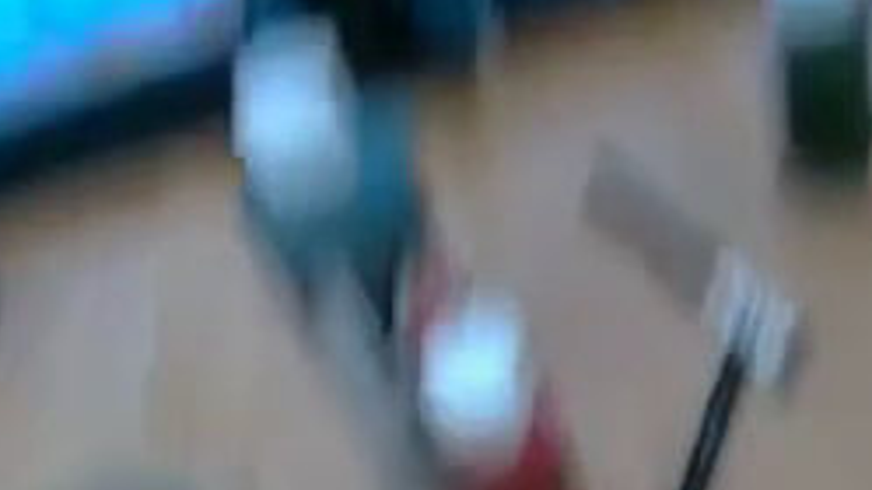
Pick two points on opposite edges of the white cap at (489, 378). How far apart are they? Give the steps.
Real span ~ 2.9 cm
Opposite edges: (421, 378), (534, 378)
Apparent span = 534 - 421 = 113 px
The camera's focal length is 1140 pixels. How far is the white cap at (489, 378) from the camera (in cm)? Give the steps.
Depth = focal length * real span / apparent span = 1140 * 2.9 / 113 = 29.3 cm
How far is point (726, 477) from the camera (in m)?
0.362
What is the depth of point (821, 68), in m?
0.380
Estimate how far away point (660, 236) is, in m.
0.434
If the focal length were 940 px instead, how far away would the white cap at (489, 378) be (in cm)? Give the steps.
Depth = focal length * real span / apparent span = 940 * 2.9 / 113 = 24.1 cm
